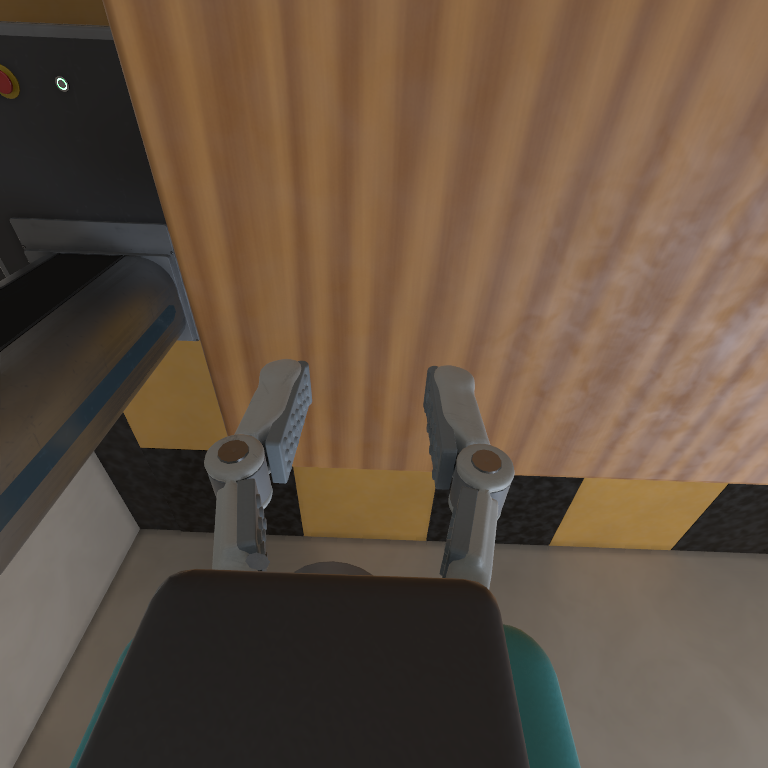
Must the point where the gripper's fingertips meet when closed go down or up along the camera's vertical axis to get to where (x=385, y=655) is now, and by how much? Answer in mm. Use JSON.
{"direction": "down", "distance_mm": 16}

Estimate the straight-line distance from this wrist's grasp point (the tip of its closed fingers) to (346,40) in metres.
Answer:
0.30

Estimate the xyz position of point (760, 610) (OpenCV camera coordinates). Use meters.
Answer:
(1.656, 0.996, 1.835)

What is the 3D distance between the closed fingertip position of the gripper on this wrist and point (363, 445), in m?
0.44

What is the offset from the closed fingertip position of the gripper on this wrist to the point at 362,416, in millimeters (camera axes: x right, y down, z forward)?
(-22, 35, 403)

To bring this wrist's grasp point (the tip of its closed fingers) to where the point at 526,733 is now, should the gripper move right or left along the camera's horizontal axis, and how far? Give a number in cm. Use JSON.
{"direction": "right", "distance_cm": 2.1}

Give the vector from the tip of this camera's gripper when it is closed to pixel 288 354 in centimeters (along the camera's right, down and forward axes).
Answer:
(-10.2, -3.9, 34.6)

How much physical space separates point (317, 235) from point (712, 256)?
0.37m

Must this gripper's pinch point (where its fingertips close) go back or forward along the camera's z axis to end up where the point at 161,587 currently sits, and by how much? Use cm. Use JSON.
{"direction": "back", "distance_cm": 8.2}

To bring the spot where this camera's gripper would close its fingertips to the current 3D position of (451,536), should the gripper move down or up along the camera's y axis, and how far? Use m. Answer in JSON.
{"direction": "down", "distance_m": 0.024}

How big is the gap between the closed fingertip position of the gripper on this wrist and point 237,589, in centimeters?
8.4

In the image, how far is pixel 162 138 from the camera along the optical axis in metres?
0.34

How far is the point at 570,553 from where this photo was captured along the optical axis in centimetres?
201.5

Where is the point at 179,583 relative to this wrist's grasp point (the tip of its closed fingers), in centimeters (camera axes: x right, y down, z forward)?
(-1.3, 1.2, -8.3)

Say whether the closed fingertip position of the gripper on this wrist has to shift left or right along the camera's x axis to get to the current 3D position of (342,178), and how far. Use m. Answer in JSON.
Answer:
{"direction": "left", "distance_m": 0.030}

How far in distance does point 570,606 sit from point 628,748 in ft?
1.56

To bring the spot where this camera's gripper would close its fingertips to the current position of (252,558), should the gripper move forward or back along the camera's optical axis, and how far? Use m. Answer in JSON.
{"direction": "back", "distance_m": 0.079}

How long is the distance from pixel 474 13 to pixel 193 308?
34.7 cm

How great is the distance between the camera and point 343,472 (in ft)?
5.68

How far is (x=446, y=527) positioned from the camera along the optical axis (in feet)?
6.45
